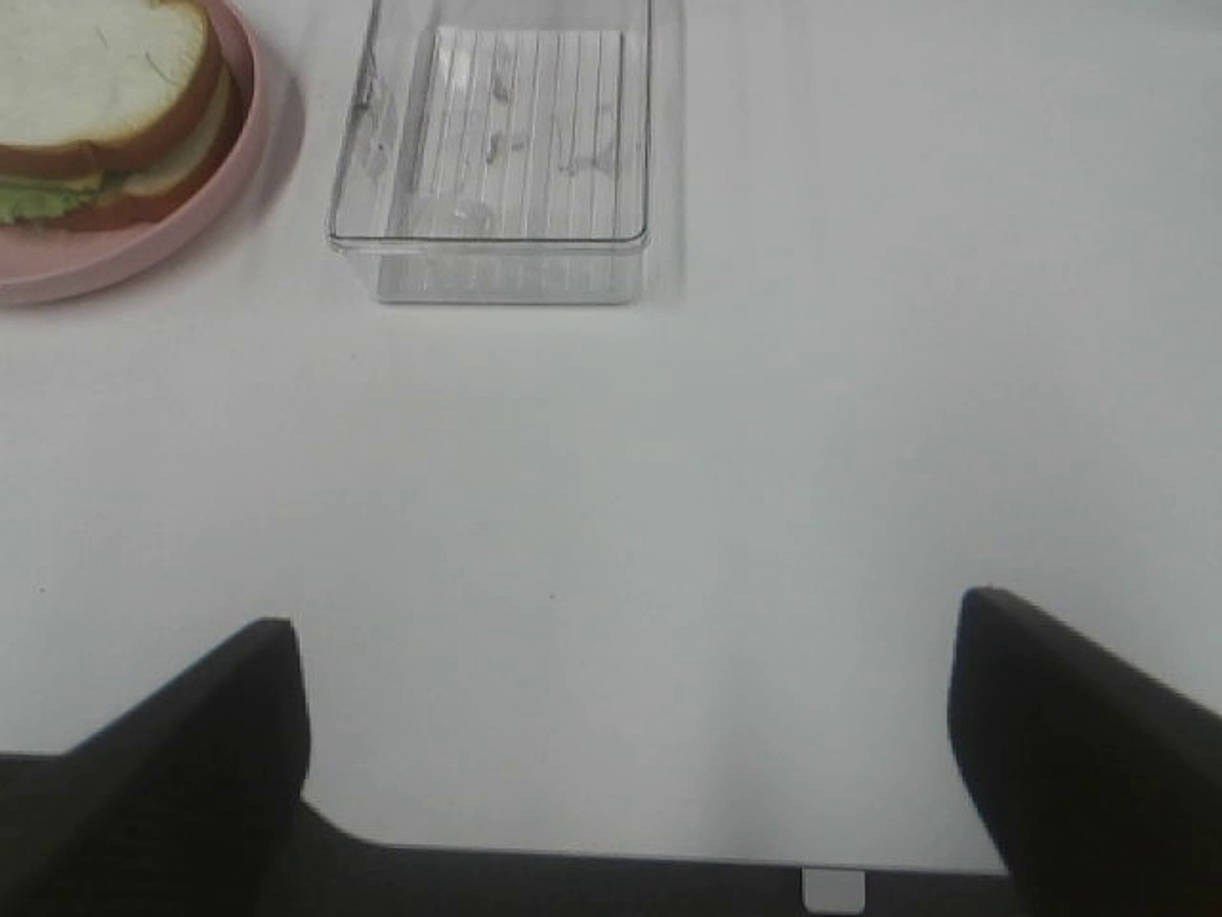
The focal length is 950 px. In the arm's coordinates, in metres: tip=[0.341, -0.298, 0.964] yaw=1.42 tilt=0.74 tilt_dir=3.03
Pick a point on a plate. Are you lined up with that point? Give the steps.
Plate: at (48, 266)
Spot straight below the gripper: (616, 756)
Offset right in the image ≈ -0.252 m
Offset up in the image ≈ 0.207 m
Image right, in the arm's axes = (cos(yaw), sin(yaw)) = (cos(1.42), sin(1.42)) = (0.150, 0.989)
Image up, in the arm's axes = (-sin(yaw), cos(yaw)) = (-0.989, 0.150)
Move = offset right × image right + offset up × image up = -0.252 × (0.150, 0.989) + 0.207 × (-0.989, 0.150) = (-0.243, -0.218) m
Target = tip + move = (0.341, -0.298) + (-0.243, -0.218) = (0.098, -0.516) m
Distance to move = √((-0.243)² + (-0.218)²) = 0.326 m
Lined up (within 0.02 m)? 0.326 ≥ 0.02, so no
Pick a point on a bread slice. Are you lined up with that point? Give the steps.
Bread slice: at (146, 195)
Spot straight below the gripper: (616, 756)
Offset right in the image ≈ -0.206 m
Offset up in the image ≈ 0.233 m
Image right, in the arm's axes = (cos(yaw), sin(yaw)) = (cos(1.42), sin(1.42)) = (0.150, 0.989)
Image up, in the arm's axes = (-sin(yaw), cos(yaw)) = (-0.989, 0.150)
Move = offset right × image right + offset up × image up = -0.206 × (0.150, 0.989) + 0.233 × (-0.989, 0.150) = (-0.261, -0.169) m
Target = tip + move = (0.341, -0.298) + (-0.261, -0.169) = (0.080, -0.467) m
Distance to move = √((-0.261)² + (-0.169)²) = 0.311 m
Lined up (within 0.02 m)? 0.311 ≥ 0.02, so no
